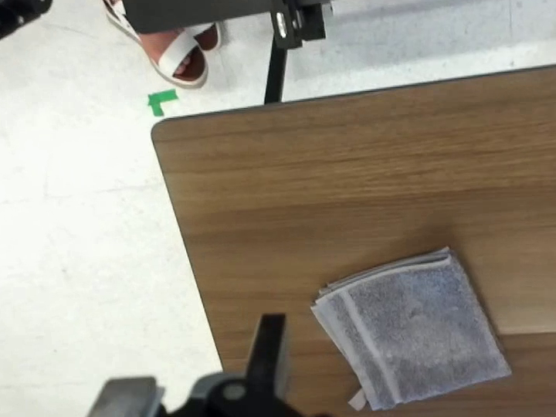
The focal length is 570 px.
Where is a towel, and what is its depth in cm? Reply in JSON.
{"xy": [420, 331], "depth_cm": 61.0}
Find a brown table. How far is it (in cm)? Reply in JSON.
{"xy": [547, 184], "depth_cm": 54.7}
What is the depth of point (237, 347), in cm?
71.0
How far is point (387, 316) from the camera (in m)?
0.611
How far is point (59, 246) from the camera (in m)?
1.567
